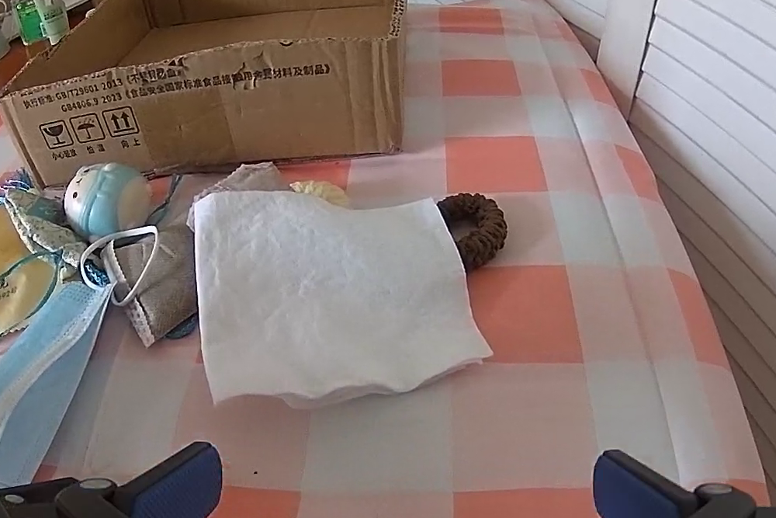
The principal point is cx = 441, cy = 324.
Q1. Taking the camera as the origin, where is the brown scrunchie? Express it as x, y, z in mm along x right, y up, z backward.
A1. (28, 33, -268)

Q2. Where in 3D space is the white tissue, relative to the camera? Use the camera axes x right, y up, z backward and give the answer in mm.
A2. (-39, 6, -236)

